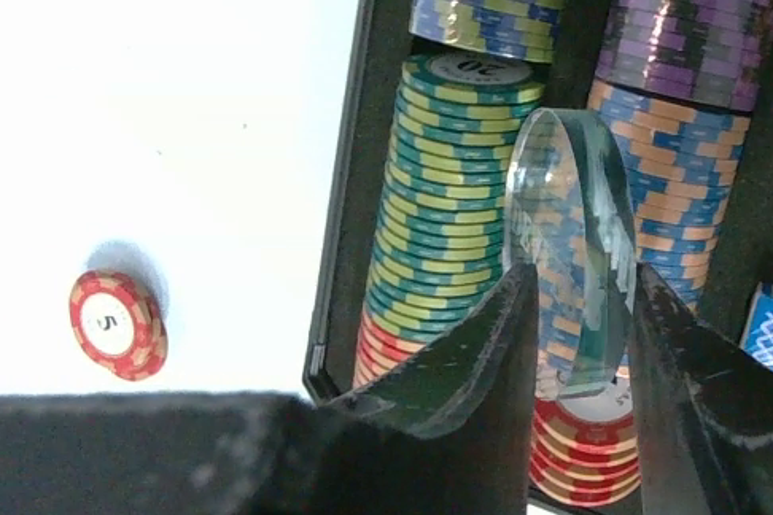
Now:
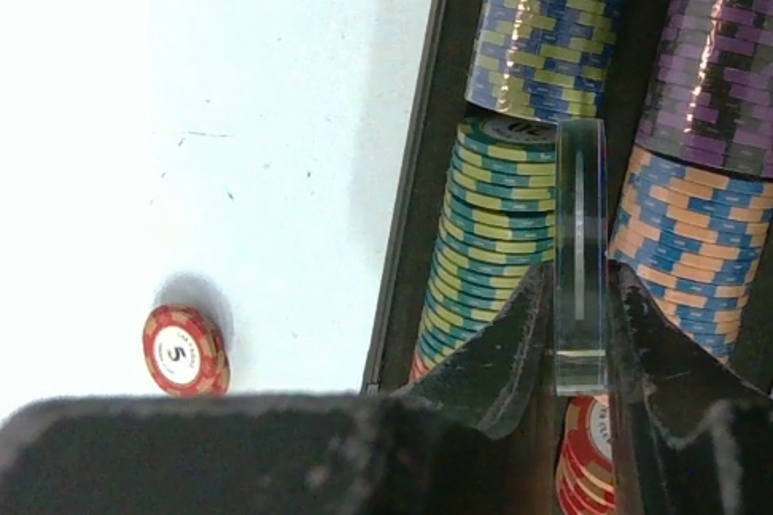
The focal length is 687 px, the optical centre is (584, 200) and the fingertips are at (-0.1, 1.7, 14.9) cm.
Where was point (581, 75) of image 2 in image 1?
[535, 3]
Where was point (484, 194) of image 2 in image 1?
[433, 140]
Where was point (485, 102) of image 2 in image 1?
[432, 33]
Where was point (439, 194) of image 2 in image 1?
[384, 139]
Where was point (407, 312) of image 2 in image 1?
[354, 266]
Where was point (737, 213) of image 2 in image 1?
[705, 149]
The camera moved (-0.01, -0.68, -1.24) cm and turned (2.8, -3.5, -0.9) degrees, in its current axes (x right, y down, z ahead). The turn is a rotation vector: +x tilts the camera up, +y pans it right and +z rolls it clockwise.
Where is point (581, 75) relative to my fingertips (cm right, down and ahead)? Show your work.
Match in image 1: (535, 3)
Lens distortion: small
With the camera's turn undone = (535, 3) rotated by (-2.8, 3.5, 0.9) degrees = (580, 39)
Shift in y = 39 - 75 = -36 px
Pixels from centre = 39 - 200 = -161 px
Depth = (focal length × move down - pixels from centre × move ahead) / shift = (687 × (-0.68) - (-161) × (-1.24)) / (-36) = (-467.16 - 199.64) / (-36) = -666.8 / (-36) = 18.5 cm
Right of the camera = (x - centre x) × depth / focal length = (581 - 584) × 18.5 / 687 = -0.1 cm
Down from the camera = (y - centre y) × depth / focal length = (75 - 200) × 18.5 / 687 = -3.4 cm
From the fingertips = (right, down, depth) - fingertips = (-0.1, -3.4, 18.5) - (-0.1, 1.7, 14.9) = (0.0, -5.1, 3.6) cm
Between the fingers? no
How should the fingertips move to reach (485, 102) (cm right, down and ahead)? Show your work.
Match in image 1: (432, 33)
Lens distortion: small
With the camera's turn undone = (432, 33) rotated by (-2.8, 3.5, 0.9) degrees = (479, 68)
Shift in y = 68 - 102 = -34 px
Pixels from centre = 68 - 200 = -132 px
Depth = (focal length × move down - pixels from centre × move ahead) / shift = (687 × (-0.68) - (-132) × (-1.24)) / (-34) = (-467.16 - 163.68) / (-34) = -630.84 / (-34) = 18.6 cm
Right of the camera = (x - centre x) × depth / focal length = (485 - 584) × 18.6 / 687 = -2.7 cm
Down from the camera = (y - centre y) × depth / focal length = (102 - 200) × 18.6 / 687 = -2.7 cm
From the fingertips = (right, down, depth) - fingertips = (-2.7, -2.7, 18.6) - (-0.1, 1.7, 14.9) = (-2.6, -4.4, 3.7) cm
Between the fingers? no
